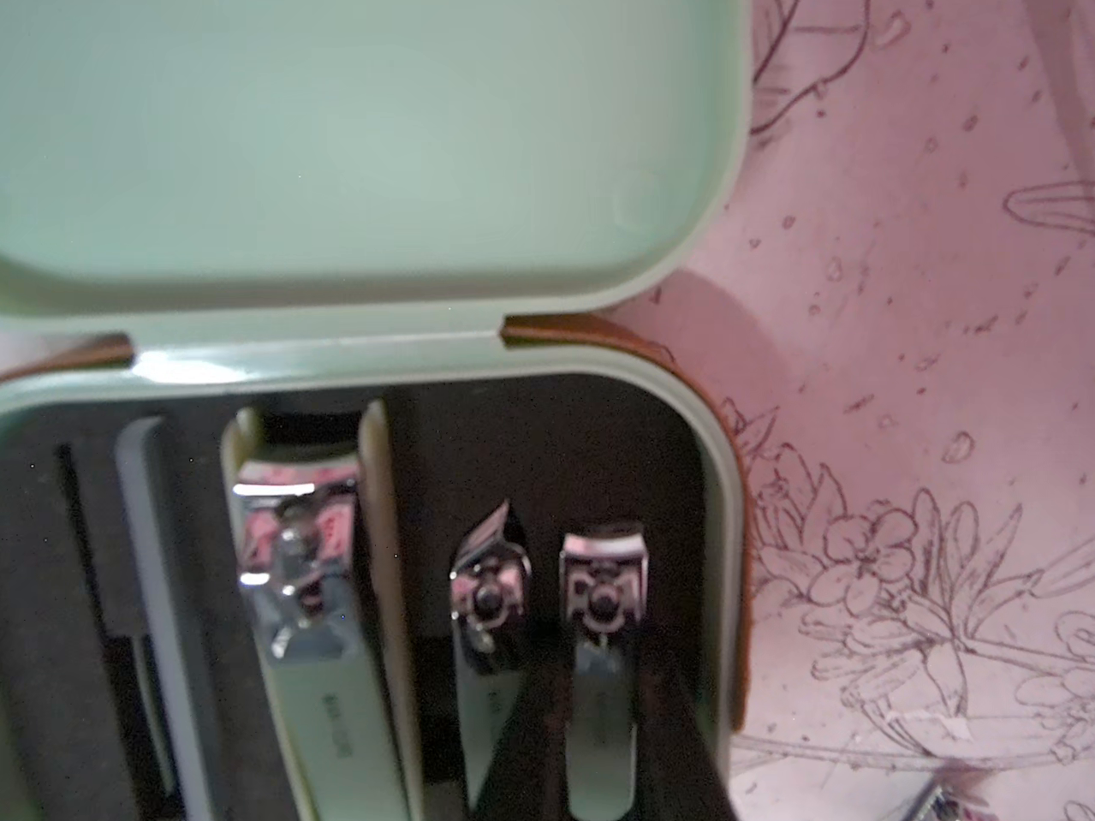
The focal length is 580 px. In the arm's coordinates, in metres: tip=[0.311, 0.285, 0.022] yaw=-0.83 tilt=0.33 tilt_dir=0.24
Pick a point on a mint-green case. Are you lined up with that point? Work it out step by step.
Mint-green case: pixel (284, 110)
Spot straight below the gripper: (604, 669)
Error right in the picture ~ -0.041 m
Error up in the picture ~ 0.080 m
Picture right, in the arm's axes = (cos(yaw), sin(yaw)) = (cos(-0.83), sin(-0.83)) = (0.675, -0.738)
Picture up, in the arm's axes = (-sin(yaw), cos(yaw)) = (0.738, 0.675)
Move = error right * picture right + error up * picture up = -0.041 * (0.675, -0.738) + 0.080 * (0.738, 0.675) = (0.031, 0.084) m
New position = tip + move = (0.311, 0.285) + (0.031, 0.084) = (0.342, 0.369) m
Length of the move = sqrt(0.031**2 + 0.084**2) = 0.090 m
Lined up (within 0.02 m)? 0.090 >= 0.02, so no
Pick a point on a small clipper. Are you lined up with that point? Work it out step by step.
Small clipper: pixel (490, 574)
Spot straight below the gripper: (604, 669)
Error right in the picture ~ -0.018 m
Error up in the picture ~ 0.020 m
Picture right, in the arm's axes = (cos(yaw), sin(yaw)) = (cos(-0.83), sin(-0.83)) = (0.675, -0.738)
Picture up, in the arm's axes = (-sin(yaw), cos(yaw)) = (0.738, 0.675)
Move = error right * picture right + error up * picture up = -0.018 * (0.675, -0.738) + 0.020 * (0.738, 0.675) = (0.003, 0.027) m
New position = tip + move = (0.311, 0.285) + (0.003, 0.027) = (0.314, 0.312) m
Length of the move = sqrt(0.003**2 + 0.027**2) = 0.027 m
Lined up (within 0.02 m)? 0.027 >= 0.02, so no
